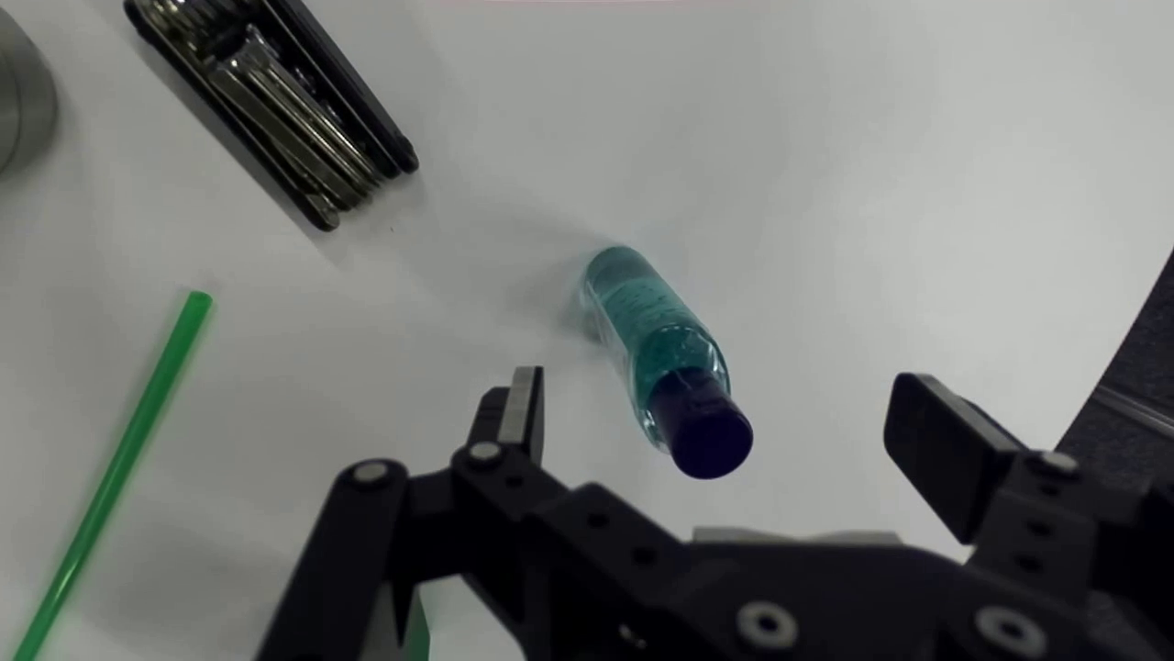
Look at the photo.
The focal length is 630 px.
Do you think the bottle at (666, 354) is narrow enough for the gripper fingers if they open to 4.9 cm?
yes
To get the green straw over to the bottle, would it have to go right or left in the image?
right
